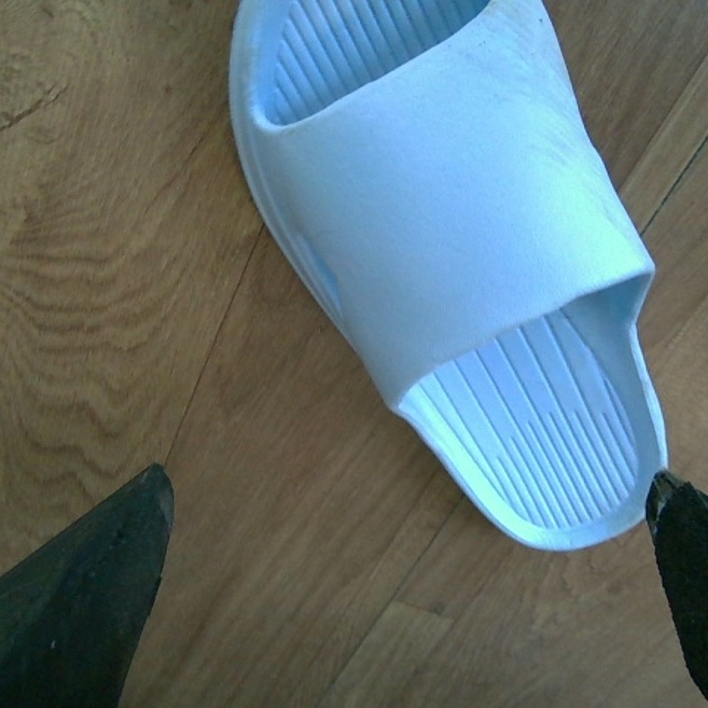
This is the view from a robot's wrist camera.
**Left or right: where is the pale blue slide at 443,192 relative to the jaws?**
right

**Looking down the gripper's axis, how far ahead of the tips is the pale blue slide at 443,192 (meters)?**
0.071 m

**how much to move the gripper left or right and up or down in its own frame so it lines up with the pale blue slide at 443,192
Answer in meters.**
right by 0.014 m, then up by 0.033 m

